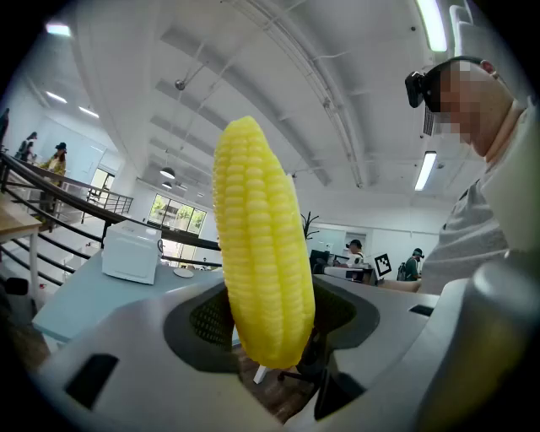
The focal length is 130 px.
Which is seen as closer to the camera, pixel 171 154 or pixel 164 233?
pixel 164 233

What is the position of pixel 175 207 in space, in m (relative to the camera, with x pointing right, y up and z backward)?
(-5.599, 0.461, -6.423)

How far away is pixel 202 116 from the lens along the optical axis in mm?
2505

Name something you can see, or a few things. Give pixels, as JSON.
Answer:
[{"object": "yellow corn cob", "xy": [260, 245]}]

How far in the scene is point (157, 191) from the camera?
5.621 m

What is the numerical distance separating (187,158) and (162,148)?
1121 millimetres

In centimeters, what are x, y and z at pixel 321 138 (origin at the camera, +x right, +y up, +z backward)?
(115.8, 177.8, -260.9)

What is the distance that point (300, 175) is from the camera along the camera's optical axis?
14.344 ft

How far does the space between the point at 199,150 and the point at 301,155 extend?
3.606m

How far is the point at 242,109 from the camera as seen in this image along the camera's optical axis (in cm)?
234.7

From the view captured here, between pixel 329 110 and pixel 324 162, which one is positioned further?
pixel 324 162

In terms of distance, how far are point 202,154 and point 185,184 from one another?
8.144 ft

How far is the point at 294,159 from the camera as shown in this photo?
12.194ft

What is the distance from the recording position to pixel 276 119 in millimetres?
2326

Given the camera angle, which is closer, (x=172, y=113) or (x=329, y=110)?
(x=329, y=110)

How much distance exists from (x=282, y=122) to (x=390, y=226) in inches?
164.38

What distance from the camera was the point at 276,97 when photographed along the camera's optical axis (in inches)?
74.90

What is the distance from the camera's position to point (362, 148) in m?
2.219
